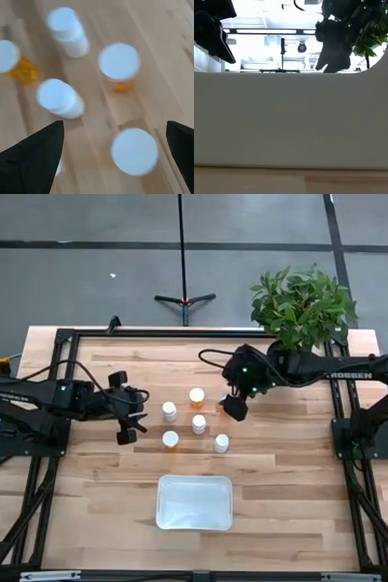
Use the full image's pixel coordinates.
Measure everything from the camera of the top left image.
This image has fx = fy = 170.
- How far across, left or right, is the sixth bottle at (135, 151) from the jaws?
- 2.4 centimetres to the right
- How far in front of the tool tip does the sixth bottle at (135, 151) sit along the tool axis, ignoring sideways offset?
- 4.6 centimetres
